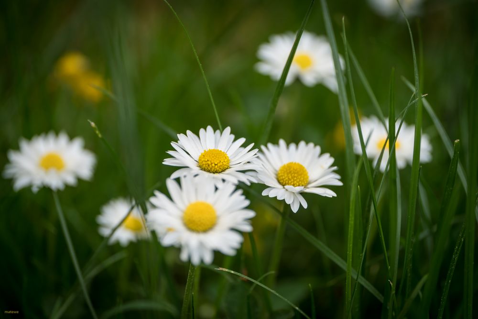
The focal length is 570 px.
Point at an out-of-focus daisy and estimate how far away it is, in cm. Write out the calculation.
Pixel: (200, 218)
Opposite edges: (148, 212), (250, 224)
Span in pixels = √((250 − 148)² + (224 − 212)²) = 103 px
Real span ≈ 2.1 cm
Depth = focal length × real span / span in pixels = 570 × 2.1 / 103 = 11.6 cm
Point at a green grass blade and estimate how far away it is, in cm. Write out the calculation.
Pixel: (320, 246)
Opposite edges: (243, 185), (382, 298)
Span in pixels = √((382 − 243)² + (298 − 185)²) = 179 px
Real span ≈ 4.3 cm
Depth = focal length × real span / span in pixels = 570 × 4.3 / 179 = 13.7 cm
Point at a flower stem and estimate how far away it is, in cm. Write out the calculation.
Pixel: (277, 246)
Opposite edges: (270, 287), (286, 204)
Span in pixels = √((286 − 270)² + (287 − 204)²) = 85 px
Real span ≈ 2.2 cm
Depth = focal length × real span / span in pixels = 570 × 2.2 / 85 = 14.8 cm
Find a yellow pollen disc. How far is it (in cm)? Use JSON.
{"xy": [200, 216], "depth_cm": 11.8}
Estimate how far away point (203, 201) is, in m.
0.122
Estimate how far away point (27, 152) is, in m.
0.172
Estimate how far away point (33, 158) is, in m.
0.173
